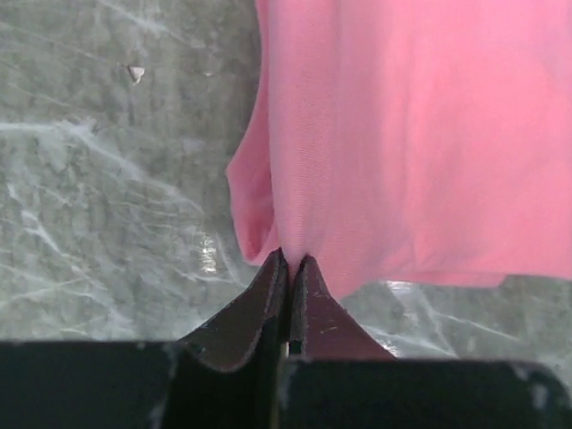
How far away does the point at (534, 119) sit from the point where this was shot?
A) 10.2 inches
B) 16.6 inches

A) 10.2 inches

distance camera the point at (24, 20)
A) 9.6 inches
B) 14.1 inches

A) 9.6 inches

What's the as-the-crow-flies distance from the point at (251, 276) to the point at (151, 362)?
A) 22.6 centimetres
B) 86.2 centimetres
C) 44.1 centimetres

A) 22.6 centimetres

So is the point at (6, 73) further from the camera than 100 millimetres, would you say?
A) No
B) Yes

B) Yes

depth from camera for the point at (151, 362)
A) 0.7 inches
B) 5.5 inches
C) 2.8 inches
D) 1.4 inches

D) 1.4 inches

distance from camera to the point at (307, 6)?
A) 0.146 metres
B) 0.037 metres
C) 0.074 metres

A) 0.146 metres

